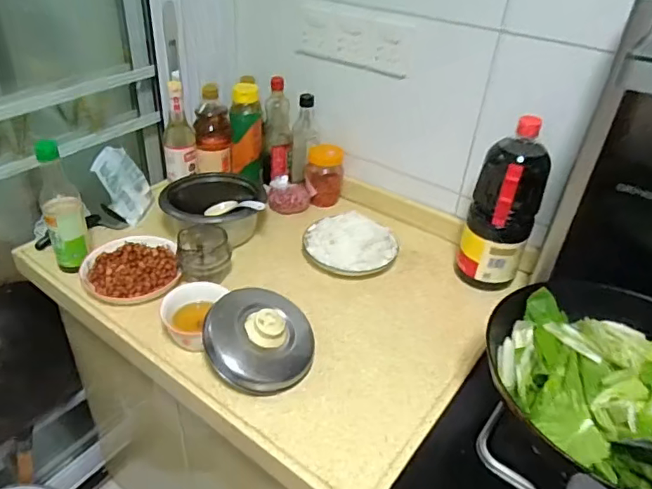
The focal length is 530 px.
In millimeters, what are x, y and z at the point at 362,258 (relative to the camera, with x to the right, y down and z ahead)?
(63, 26, 939)

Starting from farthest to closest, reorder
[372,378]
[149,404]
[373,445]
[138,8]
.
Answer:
[149,404] > [138,8] > [372,378] > [373,445]

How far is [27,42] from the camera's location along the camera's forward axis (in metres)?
1.546

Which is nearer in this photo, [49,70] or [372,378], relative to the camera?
[372,378]

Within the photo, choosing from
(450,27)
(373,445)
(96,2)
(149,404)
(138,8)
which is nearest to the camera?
(373,445)

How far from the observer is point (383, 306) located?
0.904 m

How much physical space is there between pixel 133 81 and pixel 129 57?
0.167 feet

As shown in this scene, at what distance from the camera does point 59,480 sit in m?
1.308

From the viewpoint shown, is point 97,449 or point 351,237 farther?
point 97,449

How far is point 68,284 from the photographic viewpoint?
903mm

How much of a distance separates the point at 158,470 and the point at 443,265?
36.84 inches

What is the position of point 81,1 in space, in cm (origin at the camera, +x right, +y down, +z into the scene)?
(-77.2, -76.8, 160.4)

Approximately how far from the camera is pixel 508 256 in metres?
0.906

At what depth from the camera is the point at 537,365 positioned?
2.145 feet

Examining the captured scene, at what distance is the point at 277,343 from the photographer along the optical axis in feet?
2.500

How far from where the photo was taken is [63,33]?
162.3cm

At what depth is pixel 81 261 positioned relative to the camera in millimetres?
901

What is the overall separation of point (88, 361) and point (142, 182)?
1.988 feet

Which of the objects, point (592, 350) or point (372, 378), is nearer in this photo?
point (592, 350)

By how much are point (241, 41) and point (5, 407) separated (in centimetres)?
90.3

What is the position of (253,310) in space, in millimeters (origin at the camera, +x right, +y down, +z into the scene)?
(-106, 97, 767)

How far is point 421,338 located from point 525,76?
451mm

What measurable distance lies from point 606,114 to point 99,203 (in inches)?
36.65
